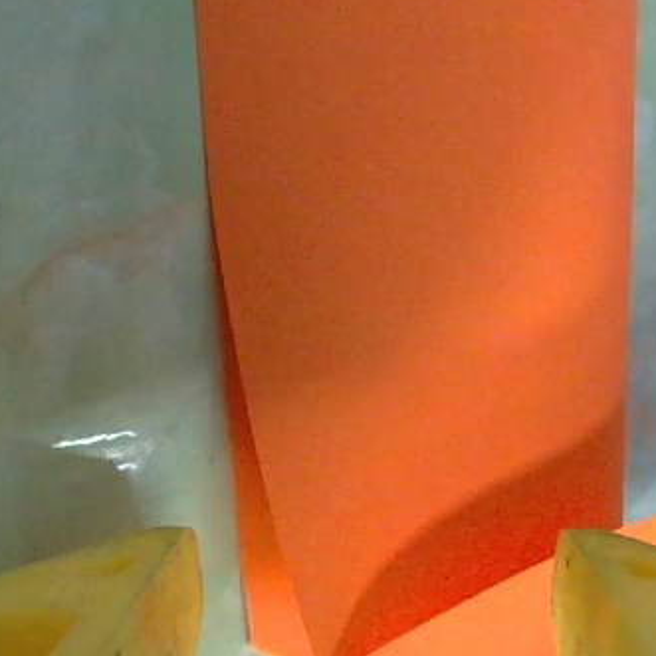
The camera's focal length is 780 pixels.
the orange paper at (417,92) alignment move from the gripper axis ... right: 0.01 metres, up: 0.04 metres
sensor-to-orange paper distance ... 0.11 metres
